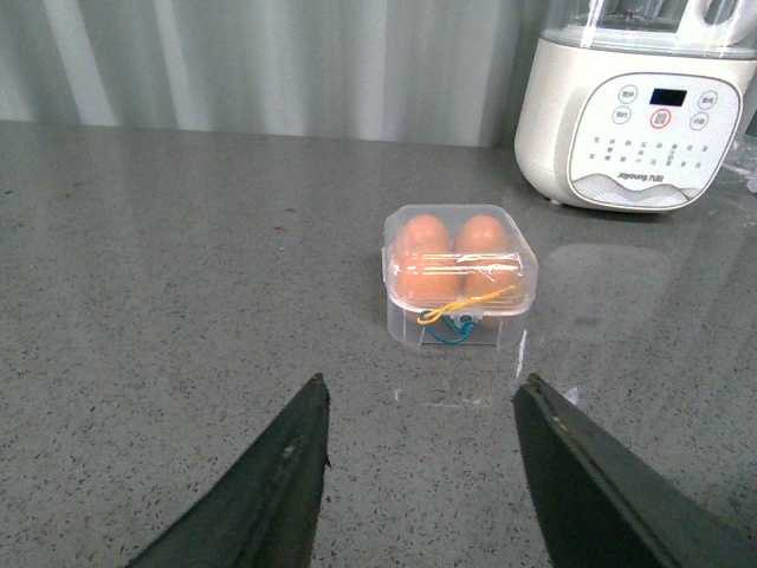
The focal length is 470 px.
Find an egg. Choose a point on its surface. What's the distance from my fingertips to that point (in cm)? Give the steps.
Where the fingertips would meet: at (419, 390), depth ≈ 10.2 cm
Egg: at (481, 233), depth ≈ 34.6 cm
Forward = object depth − fingertip depth = 34.6 − 10.2 = 24.4 cm
Right of the fingertips ≈ 6.7 cm
Down from the fingertips ≈ -6.3 cm
Total distance = √(forward² + right² + down²) = √(24.4² + 6.7² + (-6.3)²) = 26.1 cm
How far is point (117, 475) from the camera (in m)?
0.231
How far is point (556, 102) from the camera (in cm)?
49.0
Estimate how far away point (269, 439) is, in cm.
7.8
